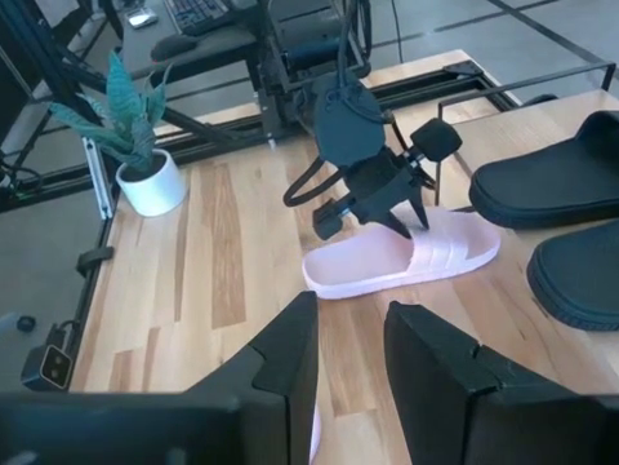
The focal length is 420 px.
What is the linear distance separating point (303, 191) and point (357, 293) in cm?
23.9

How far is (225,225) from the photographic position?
67.8 cm

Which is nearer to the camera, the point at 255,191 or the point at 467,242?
the point at 467,242

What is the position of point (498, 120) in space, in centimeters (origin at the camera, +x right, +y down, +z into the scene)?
(22.0, -13.0, 48.3)

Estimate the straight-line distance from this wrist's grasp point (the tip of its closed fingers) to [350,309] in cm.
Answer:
41.9

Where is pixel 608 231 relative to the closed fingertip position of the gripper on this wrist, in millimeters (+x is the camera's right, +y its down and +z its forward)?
(216, -19, 204)

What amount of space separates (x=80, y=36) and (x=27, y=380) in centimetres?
411.3

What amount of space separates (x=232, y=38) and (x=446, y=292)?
0.91 metres

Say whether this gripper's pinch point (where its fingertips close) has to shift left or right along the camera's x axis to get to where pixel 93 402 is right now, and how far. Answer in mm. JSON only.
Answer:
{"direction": "left", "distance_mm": 29}

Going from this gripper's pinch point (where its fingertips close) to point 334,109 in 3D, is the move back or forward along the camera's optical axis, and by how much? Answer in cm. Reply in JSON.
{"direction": "forward", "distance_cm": 23.6}

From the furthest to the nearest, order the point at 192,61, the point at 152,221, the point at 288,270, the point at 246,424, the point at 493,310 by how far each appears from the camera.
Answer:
the point at 192,61
the point at 152,221
the point at 288,270
the point at 493,310
the point at 246,424

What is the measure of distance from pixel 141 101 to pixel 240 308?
0.38 m

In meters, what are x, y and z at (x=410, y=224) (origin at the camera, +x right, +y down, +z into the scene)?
(0.123, -0.010, 0.507)

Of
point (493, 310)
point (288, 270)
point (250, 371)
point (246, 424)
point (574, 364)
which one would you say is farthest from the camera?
point (288, 270)

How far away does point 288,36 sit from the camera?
38.4cm

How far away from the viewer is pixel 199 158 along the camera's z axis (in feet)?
2.73

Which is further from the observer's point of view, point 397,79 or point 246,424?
point 397,79

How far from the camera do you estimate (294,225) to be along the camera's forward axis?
0.65m

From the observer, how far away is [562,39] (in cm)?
261.6

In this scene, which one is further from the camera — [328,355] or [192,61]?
[192,61]

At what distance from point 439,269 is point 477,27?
3.18m

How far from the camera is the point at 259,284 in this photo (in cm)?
57.5

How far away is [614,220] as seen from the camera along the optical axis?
0.32 m

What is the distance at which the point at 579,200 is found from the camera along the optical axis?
345mm

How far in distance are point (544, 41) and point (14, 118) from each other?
377.3 centimetres

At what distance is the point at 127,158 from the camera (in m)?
0.68

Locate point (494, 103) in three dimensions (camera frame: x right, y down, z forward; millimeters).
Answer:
(343, -238, 770)
